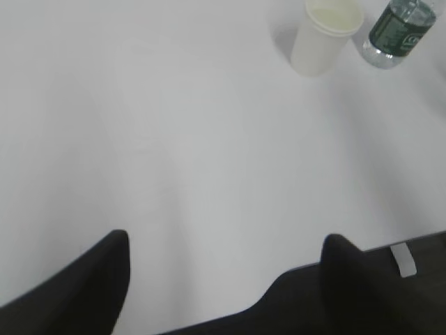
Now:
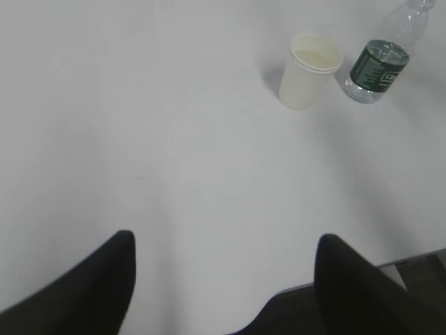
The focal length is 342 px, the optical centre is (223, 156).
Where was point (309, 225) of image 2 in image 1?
[319, 201]
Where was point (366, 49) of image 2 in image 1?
[389, 7]
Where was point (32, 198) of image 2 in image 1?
[30, 171]
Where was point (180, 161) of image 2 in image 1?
[184, 132]
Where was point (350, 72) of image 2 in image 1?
[370, 34]
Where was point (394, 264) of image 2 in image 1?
[404, 242]
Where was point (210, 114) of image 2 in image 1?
[216, 81]
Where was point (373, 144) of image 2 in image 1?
[390, 114]
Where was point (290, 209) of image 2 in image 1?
[299, 183]
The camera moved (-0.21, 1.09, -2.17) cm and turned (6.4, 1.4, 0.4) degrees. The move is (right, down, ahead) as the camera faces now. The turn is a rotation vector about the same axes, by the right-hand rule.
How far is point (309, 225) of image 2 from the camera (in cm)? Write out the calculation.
In image 1: (319, 201)
Lens distortion: small
Corrected for the turn = (319, 201) rotated by (-6.4, -1.4, -0.4) degrees = (312, 240)
Parallax in y = 240 - 225 = 15 px
Pixels from centre = 240 - 156 = 84 px
Depth = (focal length × move down - pixels from centre × move ahead) / parallax = (342 × 1.09 - 84 × (-2.17)) / 15 = (372.78 - (-182.28)) / 15 = 555.06 / 15 = 37.0 cm
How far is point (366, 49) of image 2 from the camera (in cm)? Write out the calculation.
In image 1: (389, 7)
Lens distortion: small
Corrected for the turn = (389, 7) rotated by (-6.4, -1.4, -0.4) degrees = (371, 51)
Parallax in x = 371 - 366 = 5 px, too small to triangulate
Estimated depth ≈ 46.4 cm
